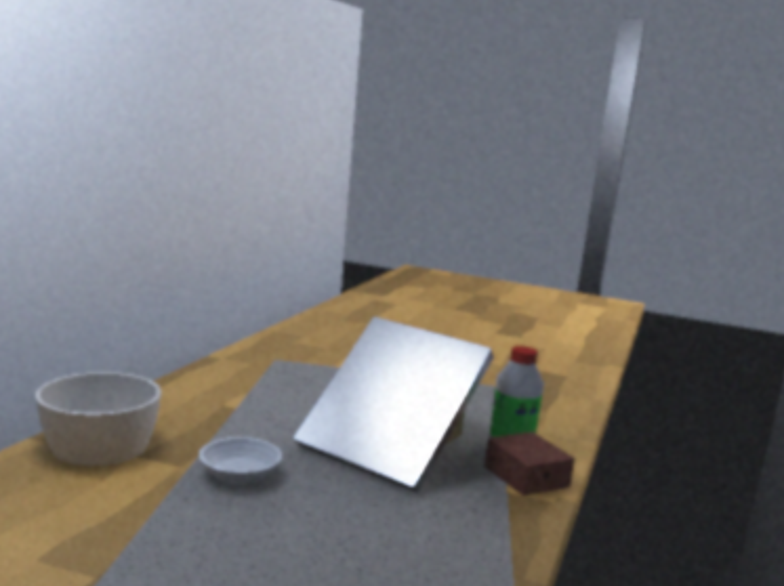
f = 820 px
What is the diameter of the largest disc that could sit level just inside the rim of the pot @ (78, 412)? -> 0.113 m
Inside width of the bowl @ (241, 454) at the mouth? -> 0.074 m
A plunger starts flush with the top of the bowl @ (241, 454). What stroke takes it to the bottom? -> 0.017 m
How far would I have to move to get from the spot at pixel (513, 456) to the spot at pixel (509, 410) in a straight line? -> 0.082 m
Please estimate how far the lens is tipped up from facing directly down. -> 77 deg
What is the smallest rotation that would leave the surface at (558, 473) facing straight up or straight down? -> 90 deg
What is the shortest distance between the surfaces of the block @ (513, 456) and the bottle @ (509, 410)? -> 0.009 m
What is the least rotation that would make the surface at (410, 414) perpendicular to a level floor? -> 49 deg
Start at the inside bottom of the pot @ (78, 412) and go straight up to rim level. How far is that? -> 0.053 m
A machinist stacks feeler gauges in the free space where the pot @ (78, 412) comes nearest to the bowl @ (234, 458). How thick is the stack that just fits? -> 0.061 m
